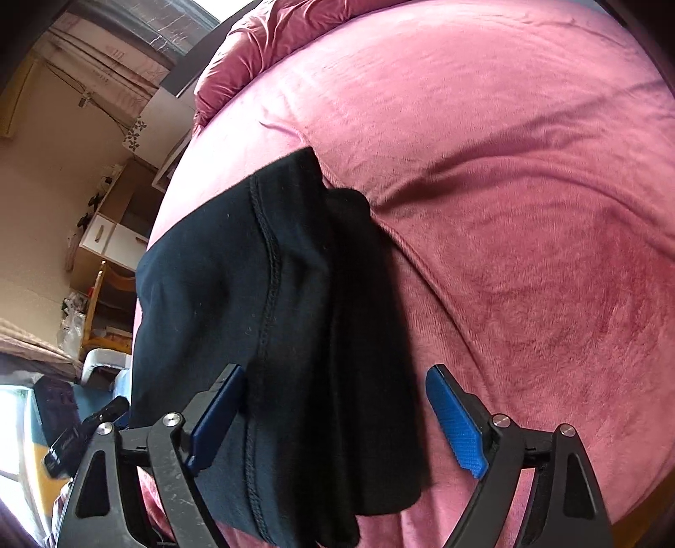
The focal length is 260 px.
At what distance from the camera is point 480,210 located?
0.436ft

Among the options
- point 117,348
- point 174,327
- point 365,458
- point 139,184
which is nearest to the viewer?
point 365,458

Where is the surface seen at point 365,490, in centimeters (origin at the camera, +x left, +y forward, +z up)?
(-1.4, 8.4, -8.5)

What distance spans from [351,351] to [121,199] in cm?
225.6

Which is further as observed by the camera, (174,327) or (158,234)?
(158,234)

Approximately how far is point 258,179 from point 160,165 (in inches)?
84.20

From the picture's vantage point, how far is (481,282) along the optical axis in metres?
0.121

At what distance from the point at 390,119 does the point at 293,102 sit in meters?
0.244

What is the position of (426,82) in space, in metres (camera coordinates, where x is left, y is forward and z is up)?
(-0.100, 0.193, 0.221)

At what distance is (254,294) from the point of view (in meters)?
0.125

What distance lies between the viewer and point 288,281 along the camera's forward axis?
12.0 centimetres

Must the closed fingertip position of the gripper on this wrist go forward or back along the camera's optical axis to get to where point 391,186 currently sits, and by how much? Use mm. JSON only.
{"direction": "forward", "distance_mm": 42}

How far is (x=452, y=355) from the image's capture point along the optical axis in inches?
4.67

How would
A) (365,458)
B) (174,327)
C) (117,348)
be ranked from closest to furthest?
(365,458) < (174,327) < (117,348)

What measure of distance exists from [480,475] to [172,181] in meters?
0.982

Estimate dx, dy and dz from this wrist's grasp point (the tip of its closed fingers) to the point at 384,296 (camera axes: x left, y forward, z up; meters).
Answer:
(-0.026, 0.005, 0.034)

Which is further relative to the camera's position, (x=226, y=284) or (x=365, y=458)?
(x=226, y=284)

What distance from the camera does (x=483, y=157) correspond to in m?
0.136

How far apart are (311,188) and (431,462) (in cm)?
15.4

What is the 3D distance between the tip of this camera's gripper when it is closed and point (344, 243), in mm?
62

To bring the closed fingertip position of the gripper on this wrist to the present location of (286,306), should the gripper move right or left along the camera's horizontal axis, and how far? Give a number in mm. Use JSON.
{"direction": "left", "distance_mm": 22}

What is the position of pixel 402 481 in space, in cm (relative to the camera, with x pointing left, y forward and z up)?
(-3.1, 8.8, -8.4)

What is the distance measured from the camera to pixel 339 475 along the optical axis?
0.087m

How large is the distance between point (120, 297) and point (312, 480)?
1764mm

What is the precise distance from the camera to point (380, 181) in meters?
0.179

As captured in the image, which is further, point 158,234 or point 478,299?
point 158,234

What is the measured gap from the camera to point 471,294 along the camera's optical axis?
122 mm
